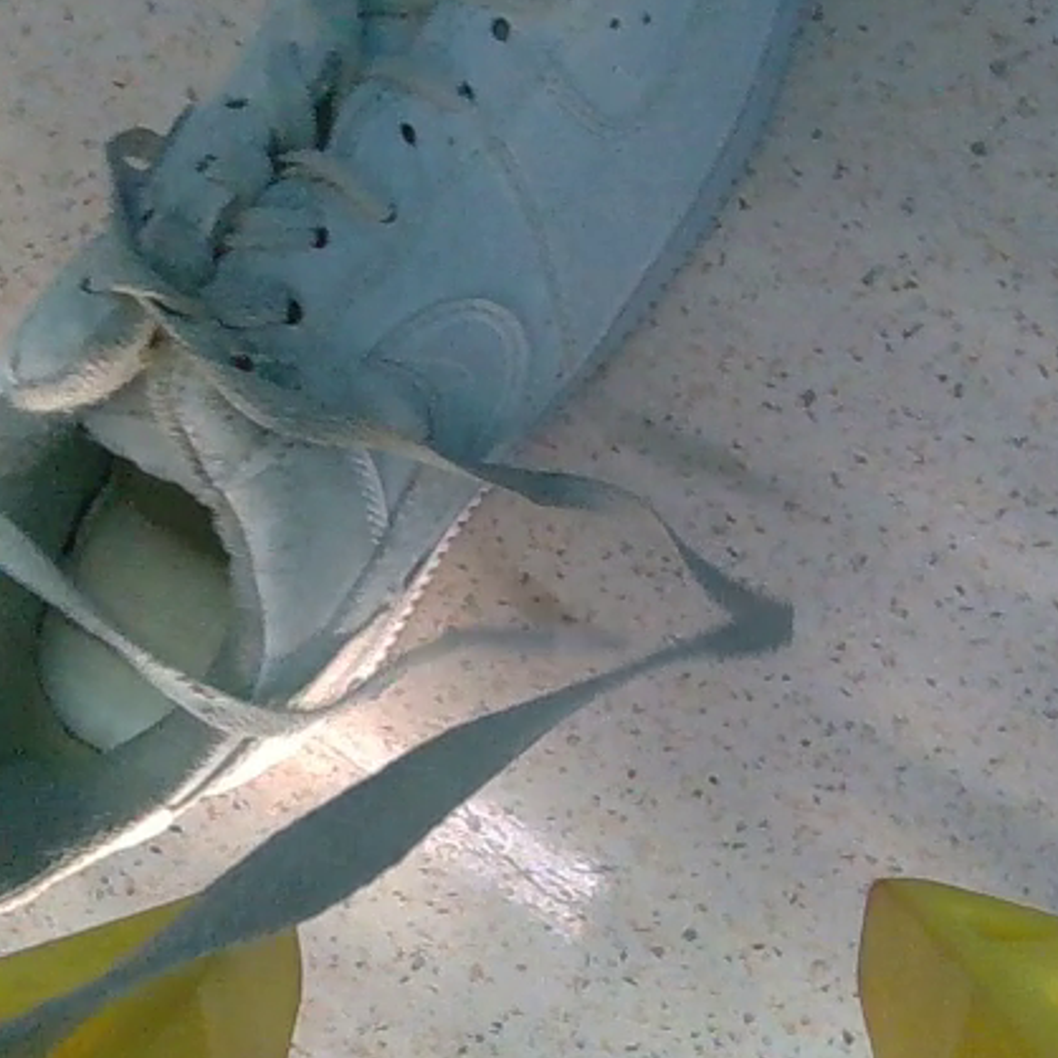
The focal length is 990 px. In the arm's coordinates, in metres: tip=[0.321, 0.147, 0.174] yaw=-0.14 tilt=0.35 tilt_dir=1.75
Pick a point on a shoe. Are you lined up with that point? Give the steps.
Shoe: pixel (224, 451)
Where the gripper would land: (648, 618)
Error right in the picture ≈ -0.064 m
Error up in the picture ≈ 0.045 m
Picture right, in the arm's axes = (cos(yaw), sin(yaw)) = (cos(-0.14), sin(-0.14)) = (0.990, -0.140)
Picture up, in the arm's axes = (-sin(yaw), cos(yaw)) = (0.140, 0.990)
Move = error right × picture right + error up × picture up = -0.064 × (0.990, -0.140) + 0.045 × (0.140, 0.990) = (-0.057, 0.054) m
New position = tip + move = (0.321, 0.147) + (-0.057, 0.054) = (0.264, 0.201) m
Distance to move = √((-0.057)² + 0.054²) = 0.079 m
Lined up (within 0.02 m)? 0.079 ≥ 0.02, so no
